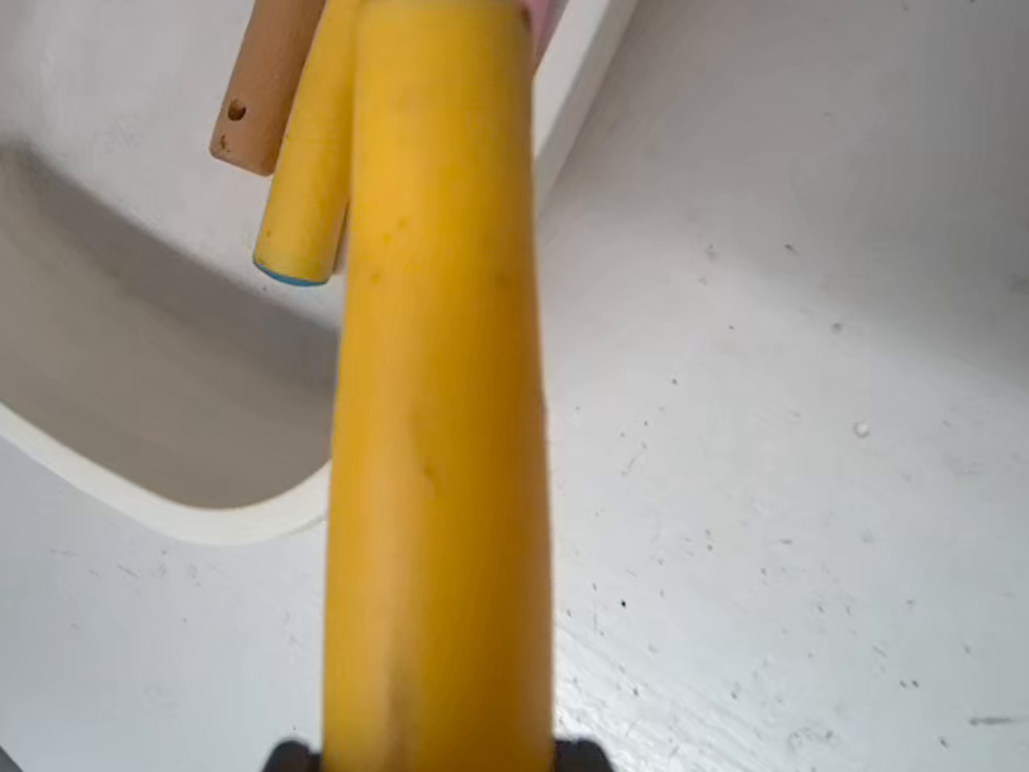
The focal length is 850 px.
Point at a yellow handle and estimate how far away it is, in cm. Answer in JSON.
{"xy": [436, 617], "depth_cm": 7.2}
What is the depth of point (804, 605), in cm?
21.9
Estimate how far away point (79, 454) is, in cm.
22.0
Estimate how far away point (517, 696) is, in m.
0.074
